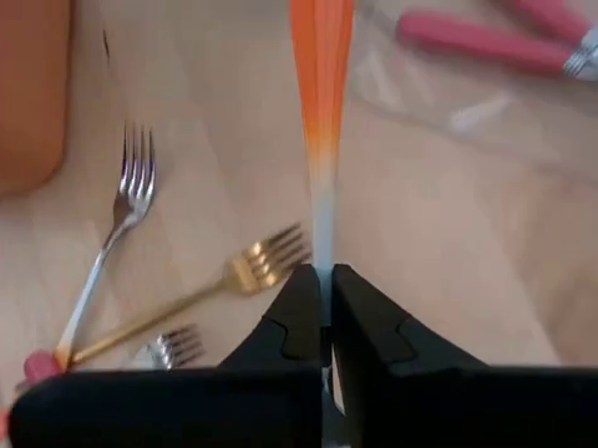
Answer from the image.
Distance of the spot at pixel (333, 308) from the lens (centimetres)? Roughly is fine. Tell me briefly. 9 centimetres, roughly.
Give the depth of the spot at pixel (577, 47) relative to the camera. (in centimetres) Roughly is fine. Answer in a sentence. The camera is 23 centimetres from the spot at pixel (577, 47).
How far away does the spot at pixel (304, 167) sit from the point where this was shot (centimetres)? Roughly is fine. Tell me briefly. Roughly 26 centimetres.
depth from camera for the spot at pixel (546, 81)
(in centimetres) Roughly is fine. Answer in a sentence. That's 24 centimetres.
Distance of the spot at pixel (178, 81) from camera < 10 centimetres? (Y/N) N
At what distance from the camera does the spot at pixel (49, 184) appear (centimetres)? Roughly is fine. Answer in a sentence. It's roughly 28 centimetres from the lens.
